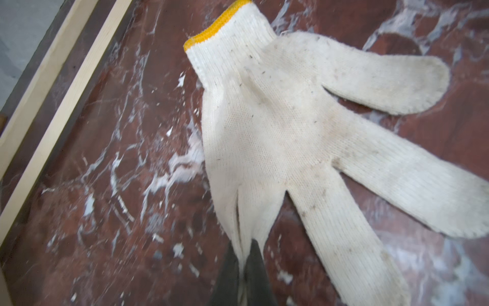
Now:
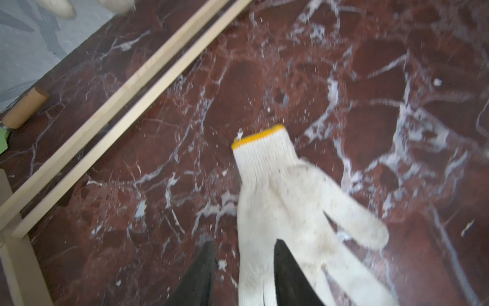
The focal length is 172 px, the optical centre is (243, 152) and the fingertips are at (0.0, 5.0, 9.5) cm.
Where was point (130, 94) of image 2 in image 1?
[50, 75]
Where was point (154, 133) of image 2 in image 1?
[96, 116]
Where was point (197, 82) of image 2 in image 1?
[131, 42]
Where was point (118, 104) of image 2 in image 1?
[39, 90]
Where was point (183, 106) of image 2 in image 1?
[120, 75]
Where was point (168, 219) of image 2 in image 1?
[115, 208]
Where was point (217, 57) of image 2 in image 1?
[149, 5]
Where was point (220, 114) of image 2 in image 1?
[157, 65]
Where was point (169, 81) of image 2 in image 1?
[101, 52]
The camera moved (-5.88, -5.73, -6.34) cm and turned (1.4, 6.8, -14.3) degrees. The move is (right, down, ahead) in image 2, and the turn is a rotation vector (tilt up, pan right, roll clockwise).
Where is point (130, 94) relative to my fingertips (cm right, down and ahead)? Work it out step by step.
Same point in image 1: (50, 75)
Lens distortion: small
Corrected for the turn = (50, 75) rotated by (-1.4, -6.8, 14.3) degrees = (30, 15)
Parallax in x = 30 - 130 = -100 px
Pixels from centre = 30 - 243 = -213 px
Depth = (focal length · move right - pixels from centre · move ahead) / parallax = (172 · (-5.88) - (-213) · (-6.34)) / (-100) = (-1011.36 - 1350.42) / (-100) = -2361.78 / (-100) = 23.6 cm
Right of the camera ≈ -15.6 cm
Down from the camera ≈ -7.5 cm
Offset = (right, down, depth) - fingertips = (-15.6, -7.5, 23.6) - (0.0, 5.0, 9.5) = (-15.6, -12.5, 14.1) cm
If I closed now, would that point be between the fingertips? no
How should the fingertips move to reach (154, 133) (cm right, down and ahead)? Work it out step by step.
Same point in image 1: (96, 116)
Lens distortion: small
Corrected for the turn = (96, 116) rotated by (-1.4, -6.8, 14.3) degrees = (73, 75)
Parallax in x = 73 - 154 = -81 px
Pixels from centre = 73 - 243 = -170 px
Depth = (focal length · move right - pixels from centre · move ahead) / parallax = (172 · (-5.88) - (-170) · (-6.34)) / (-81) = (-1011.36 - 1077.8) / (-81) = -2089.16 / (-81) = 25.8 cm
Right of the camera ≈ -13.4 cm
Down from the camera ≈ -2.7 cm
Offset = (right, down, depth) - fingertips = (-13.4, -2.7, 25.8) - (0.0, 5.0, 9.5) = (-13.4, -7.7, 16.3) cm
If I closed now, would that point be between the fingertips? no
